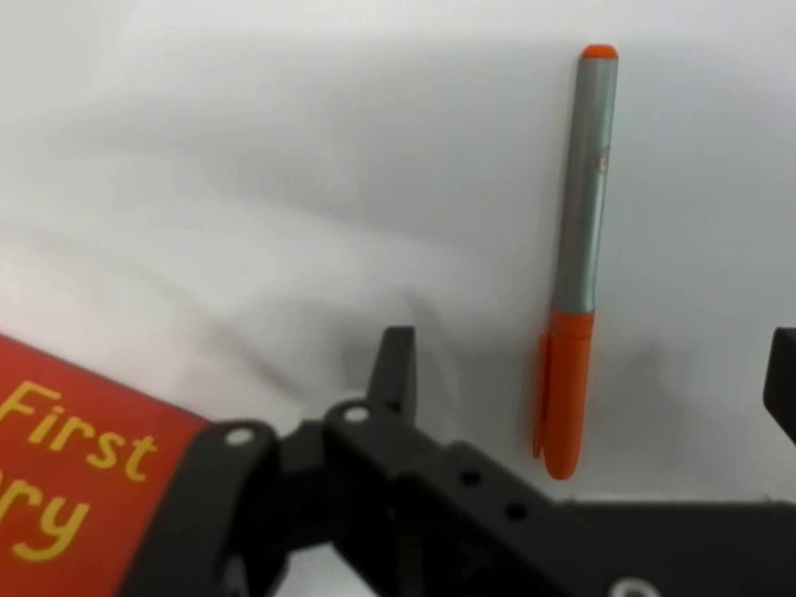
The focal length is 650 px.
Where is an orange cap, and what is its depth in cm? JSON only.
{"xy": [566, 341], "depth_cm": 20.4}
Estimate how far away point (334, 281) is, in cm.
19.9
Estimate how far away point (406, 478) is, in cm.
9.2
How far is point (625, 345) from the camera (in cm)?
21.4
